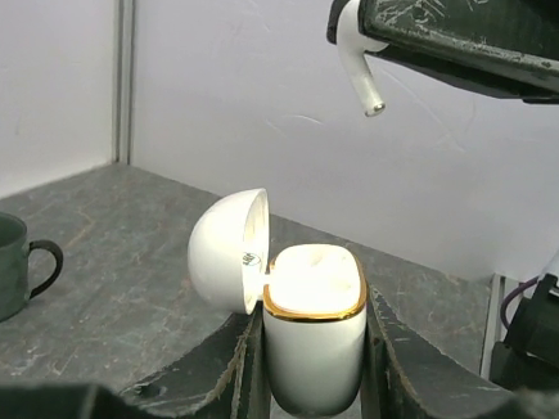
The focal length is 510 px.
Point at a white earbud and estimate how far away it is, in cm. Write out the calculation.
Location: (352, 44)
Opposite edges: (343, 66), (387, 45)
Size in the image = sqrt((387 - 343)**2 + (66 - 45)**2) = 49 px
Physical size ~ 1.3 cm
Depth = focal length * physical size / size in the image = 510 * 1.3 / 49 = 13.5 cm
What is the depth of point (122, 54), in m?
0.89
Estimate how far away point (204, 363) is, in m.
0.09
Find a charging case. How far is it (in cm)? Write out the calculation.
Location: (312, 292)
Opposite edges: (222, 200), (358, 387)
Size in the image = sqrt((358 - 222)**2 + (387 - 200)**2) = 231 px
Physical size ~ 5.1 cm
Depth = focal length * physical size / size in the image = 510 * 5.1 / 231 = 11.3 cm
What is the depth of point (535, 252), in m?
0.78
